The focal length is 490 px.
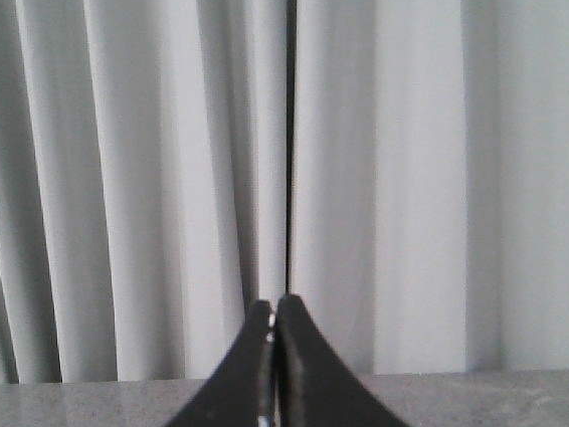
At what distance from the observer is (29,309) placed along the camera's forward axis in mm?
712

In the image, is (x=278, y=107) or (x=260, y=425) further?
(x=278, y=107)

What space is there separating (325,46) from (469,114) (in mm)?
198

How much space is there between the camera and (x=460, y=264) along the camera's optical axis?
2.124 feet

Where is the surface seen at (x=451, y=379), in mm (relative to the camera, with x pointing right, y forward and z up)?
(214, 651, -212)

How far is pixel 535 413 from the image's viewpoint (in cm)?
56.3

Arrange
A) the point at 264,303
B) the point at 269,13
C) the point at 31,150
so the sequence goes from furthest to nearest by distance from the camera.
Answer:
1. the point at 31,150
2. the point at 269,13
3. the point at 264,303

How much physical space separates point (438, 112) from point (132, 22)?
410 mm

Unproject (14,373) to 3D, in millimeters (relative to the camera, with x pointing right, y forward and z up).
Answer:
(-397, 732, -235)

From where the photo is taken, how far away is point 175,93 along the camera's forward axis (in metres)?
0.643

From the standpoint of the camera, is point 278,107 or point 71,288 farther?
point 71,288

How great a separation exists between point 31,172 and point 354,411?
0.740 metres

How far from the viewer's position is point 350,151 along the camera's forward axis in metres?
0.665

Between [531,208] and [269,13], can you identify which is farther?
[531,208]

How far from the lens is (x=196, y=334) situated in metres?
0.697

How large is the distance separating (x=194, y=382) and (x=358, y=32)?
51.4 centimetres

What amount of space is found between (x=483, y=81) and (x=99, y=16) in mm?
486

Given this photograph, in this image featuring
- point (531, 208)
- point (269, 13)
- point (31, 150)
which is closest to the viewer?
point (269, 13)

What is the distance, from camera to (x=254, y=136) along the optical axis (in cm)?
65.1

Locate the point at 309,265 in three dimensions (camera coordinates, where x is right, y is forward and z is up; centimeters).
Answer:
(3.2, 65.7, -6.9)

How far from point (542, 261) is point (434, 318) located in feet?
0.520

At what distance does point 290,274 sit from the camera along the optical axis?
0.673 meters

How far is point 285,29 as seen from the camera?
24.66 inches
